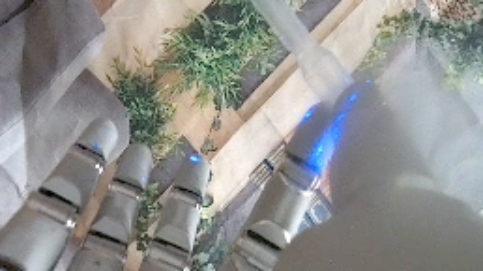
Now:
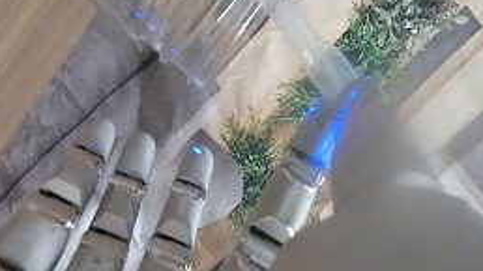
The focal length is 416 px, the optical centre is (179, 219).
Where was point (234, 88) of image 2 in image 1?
[120, 29]
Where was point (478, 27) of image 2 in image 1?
out of view
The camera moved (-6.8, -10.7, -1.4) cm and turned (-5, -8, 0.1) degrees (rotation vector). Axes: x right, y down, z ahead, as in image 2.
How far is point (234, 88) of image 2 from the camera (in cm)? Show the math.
Same point in image 1: (120, 29)
Lens distortion: small, but non-square pixels can throw off triangulation
Estimated depth ≈ 49.3 cm
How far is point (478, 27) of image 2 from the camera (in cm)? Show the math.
Same point in image 1: out of view, so can't triangulate
Estimated depth ≈ 49.7 cm
